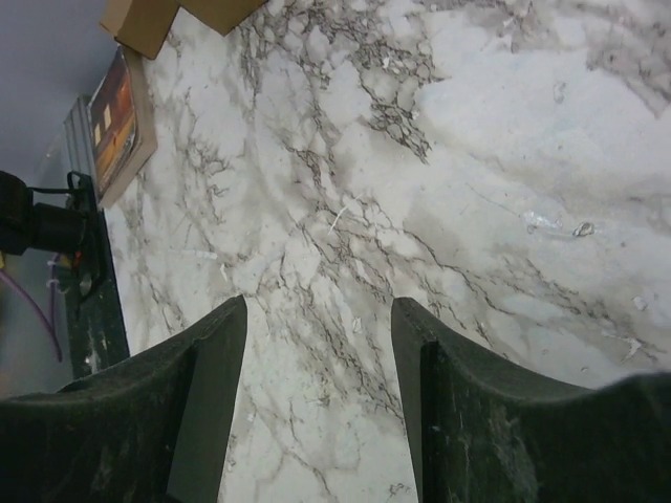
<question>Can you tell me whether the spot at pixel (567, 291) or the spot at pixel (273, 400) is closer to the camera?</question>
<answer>spot at pixel (567, 291)</answer>
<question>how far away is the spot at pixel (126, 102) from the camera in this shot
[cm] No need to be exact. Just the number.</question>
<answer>54</answer>
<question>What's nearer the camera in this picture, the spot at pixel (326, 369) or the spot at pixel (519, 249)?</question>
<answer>spot at pixel (519, 249)</answer>
